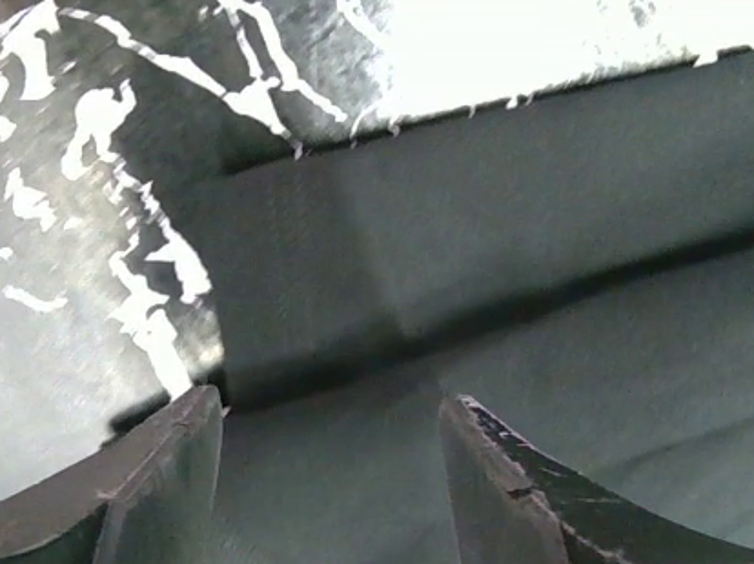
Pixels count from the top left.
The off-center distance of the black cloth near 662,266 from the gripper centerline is 8 centimeters to the right.
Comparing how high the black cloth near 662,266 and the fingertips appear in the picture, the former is higher.
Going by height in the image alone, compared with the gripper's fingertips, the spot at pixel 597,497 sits lower.
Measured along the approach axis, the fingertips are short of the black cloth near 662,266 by 4 centimeters.
